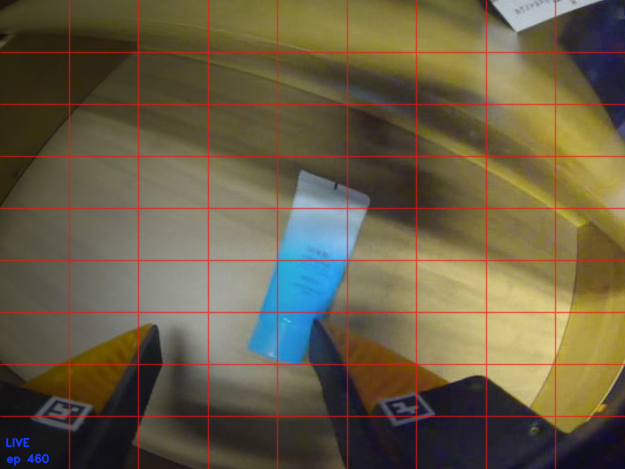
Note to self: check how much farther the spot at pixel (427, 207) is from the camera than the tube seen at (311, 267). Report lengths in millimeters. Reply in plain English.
Around 43 millimeters deeper.

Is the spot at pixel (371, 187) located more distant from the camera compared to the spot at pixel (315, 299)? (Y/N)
Y

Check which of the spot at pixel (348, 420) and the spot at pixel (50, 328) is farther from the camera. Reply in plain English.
Probably the spot at pixel (50, 328).

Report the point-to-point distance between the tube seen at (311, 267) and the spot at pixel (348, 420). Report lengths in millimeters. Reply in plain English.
Somewhere around 103 millimeters.

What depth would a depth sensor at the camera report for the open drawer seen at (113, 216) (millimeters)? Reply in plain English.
Maybe 177 millimeters.

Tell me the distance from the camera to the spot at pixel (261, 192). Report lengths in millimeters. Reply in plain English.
I'd estimate 201 millimeters.

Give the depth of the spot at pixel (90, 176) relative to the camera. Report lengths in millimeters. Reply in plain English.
Roughly 181 millimeters.

